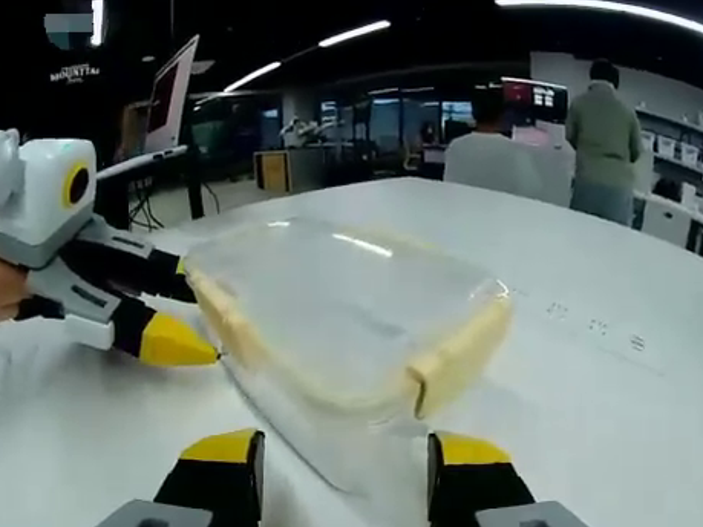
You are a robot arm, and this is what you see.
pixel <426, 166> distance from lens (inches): 180
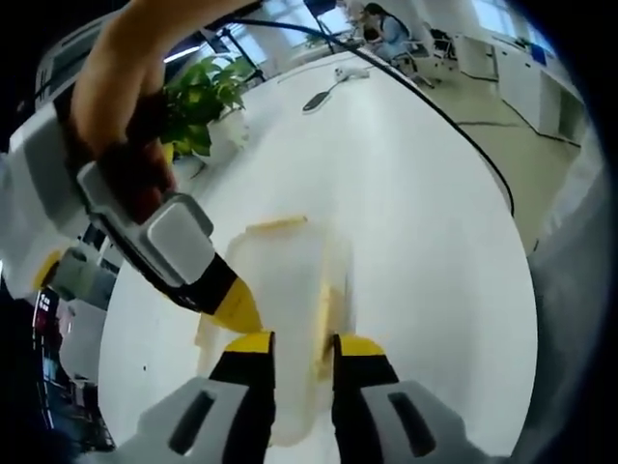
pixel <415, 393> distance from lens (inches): 2
